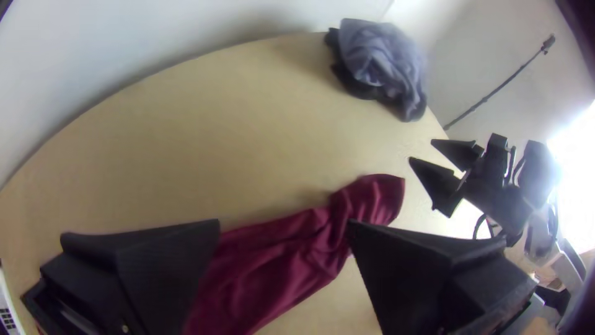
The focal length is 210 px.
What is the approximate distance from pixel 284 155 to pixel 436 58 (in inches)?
64.74

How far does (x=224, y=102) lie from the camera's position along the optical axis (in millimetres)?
337

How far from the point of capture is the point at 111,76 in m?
0.347

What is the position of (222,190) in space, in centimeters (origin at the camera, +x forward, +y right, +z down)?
(28.8, -8.3, 2.6)

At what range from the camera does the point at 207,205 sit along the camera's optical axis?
27.7 centimetres

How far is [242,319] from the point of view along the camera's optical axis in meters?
0.216

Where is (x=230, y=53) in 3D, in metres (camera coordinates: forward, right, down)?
(0.380, -0.107, -0.242)

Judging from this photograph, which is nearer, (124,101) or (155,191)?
(155,191)

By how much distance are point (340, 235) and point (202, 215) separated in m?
0.189

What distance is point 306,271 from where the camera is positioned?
24.9 cm

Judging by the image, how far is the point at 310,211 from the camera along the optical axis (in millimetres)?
278

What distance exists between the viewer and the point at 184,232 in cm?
7.2

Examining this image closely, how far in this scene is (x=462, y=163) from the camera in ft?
0.840

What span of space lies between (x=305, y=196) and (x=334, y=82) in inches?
9.89

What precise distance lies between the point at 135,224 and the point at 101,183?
0.316ft

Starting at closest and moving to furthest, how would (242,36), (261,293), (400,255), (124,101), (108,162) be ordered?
(400,255), (261,293), (108,162), (124,101), (242,36)

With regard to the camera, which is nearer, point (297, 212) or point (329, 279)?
point (329, 279)
